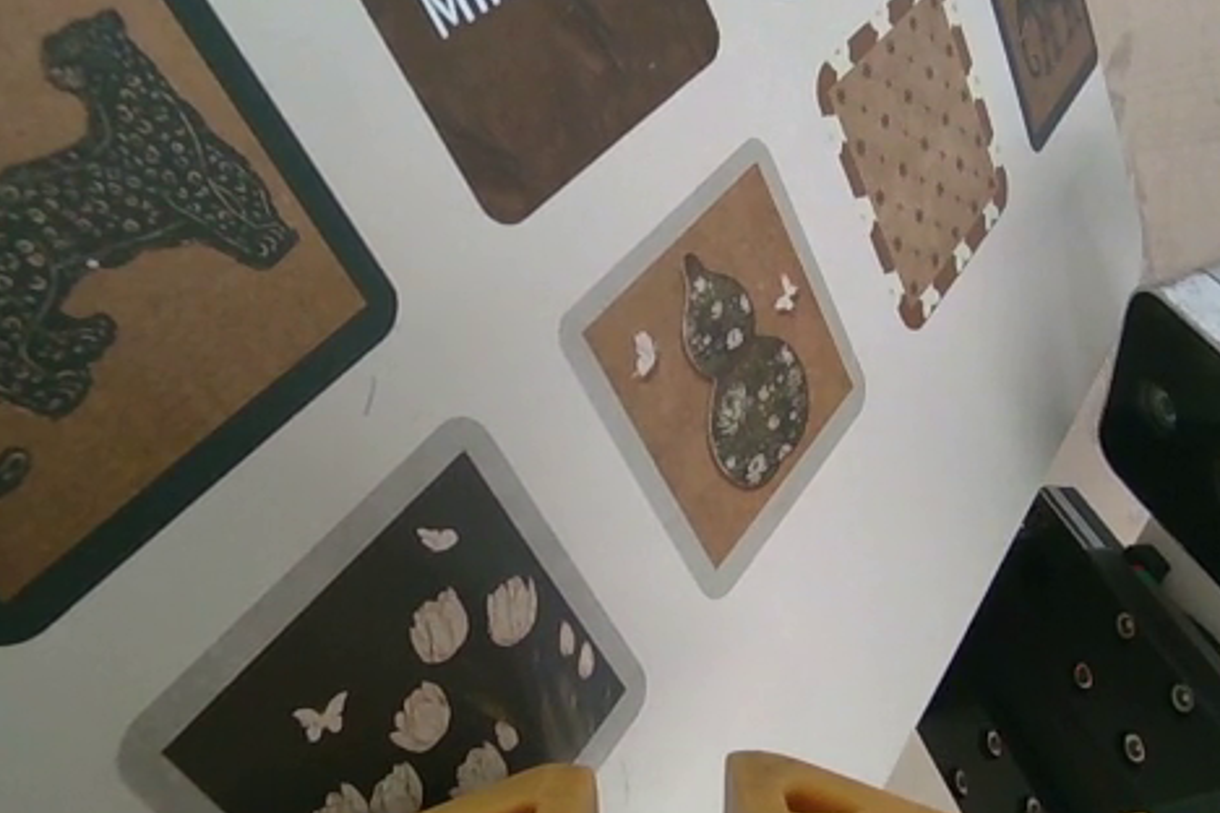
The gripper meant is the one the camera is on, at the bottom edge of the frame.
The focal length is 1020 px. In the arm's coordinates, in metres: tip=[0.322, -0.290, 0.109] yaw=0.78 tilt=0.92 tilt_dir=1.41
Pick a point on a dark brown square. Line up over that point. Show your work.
Dark brown square: at (535, 50)
Going straight down, the gripper lands at: (587, 778)
Gap right in the picture ~ -0.009 m
Gap up in the picture ~ 0.069 m
Picture right, in the arm's axes = (cos(yaw), sin(yaw)) = (cos(0.78), sin(0.78)) = (0.711, 0.703)
Picture up, in the arm's axes = (-sin(yaw), cos(yaw)) = (-0.703, 0.711)
Move = gap right * picture right + gap up * picture up = -0.009 * (0.711, 0.703) + 0.069 * (-0.703, 0.711) = (-0.055, 0.043) m
New position = tip + move = (0.322, -0.290) + (-0.055, 0.043) = (0.267, -0.247) m
Length of the move = sqrt((-0.055)**2 + 0.043**2) = 0.070 m
Lined up to begin with (within 0.02 m)? 0.070 >= 0.02, so no
